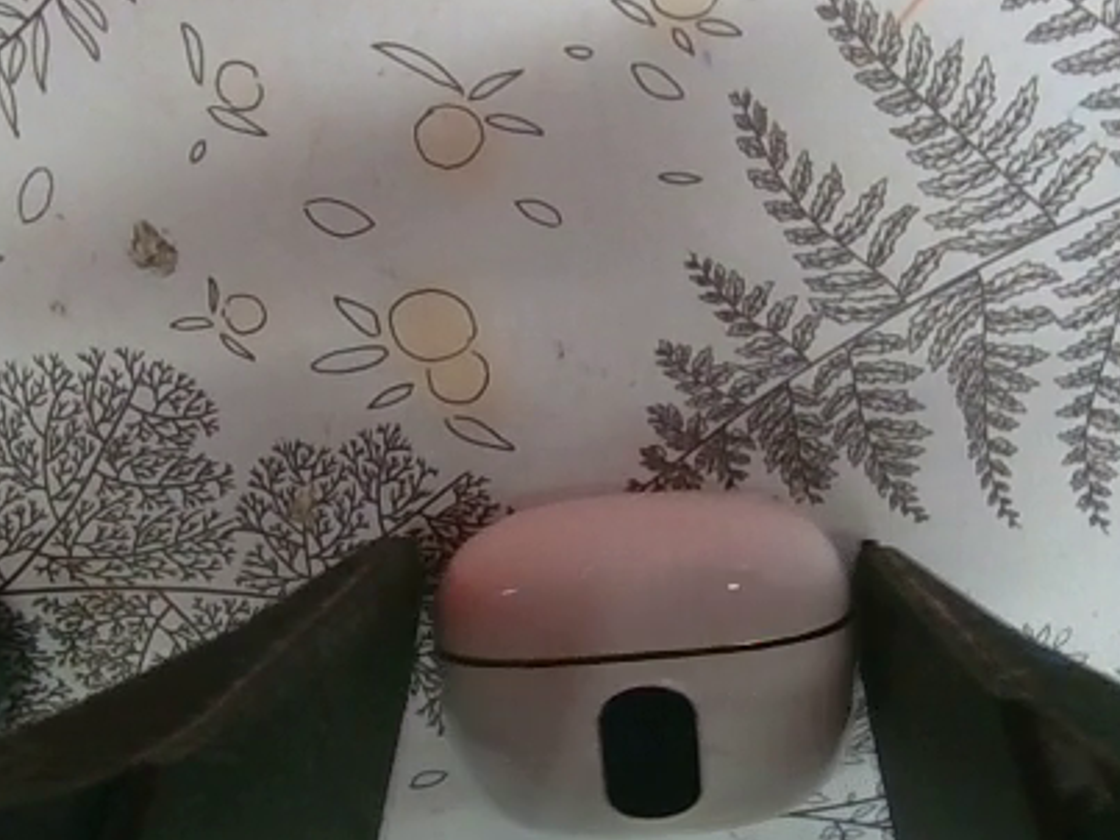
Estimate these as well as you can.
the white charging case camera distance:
13.4 centimeters
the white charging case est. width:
5.3 centimeters
